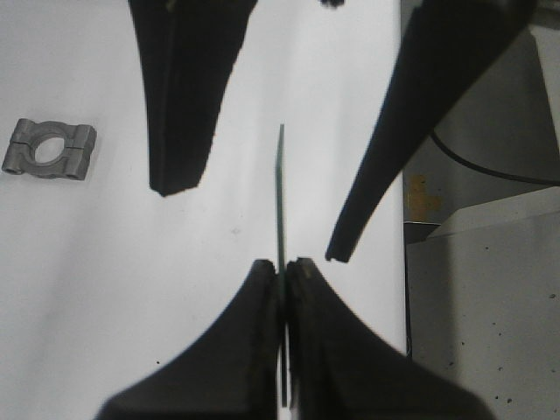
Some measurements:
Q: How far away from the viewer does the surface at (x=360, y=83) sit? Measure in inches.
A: It's roughly 13.0in from the lens.
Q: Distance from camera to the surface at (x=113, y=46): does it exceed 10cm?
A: Yep
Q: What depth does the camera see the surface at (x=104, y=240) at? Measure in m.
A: It's 0.280m away.
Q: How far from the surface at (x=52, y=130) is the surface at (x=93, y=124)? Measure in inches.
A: Straight line: 1.1in.
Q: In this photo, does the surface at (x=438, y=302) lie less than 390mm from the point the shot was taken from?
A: Nope
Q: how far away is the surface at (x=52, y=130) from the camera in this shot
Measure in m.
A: Looks like 0.298m.
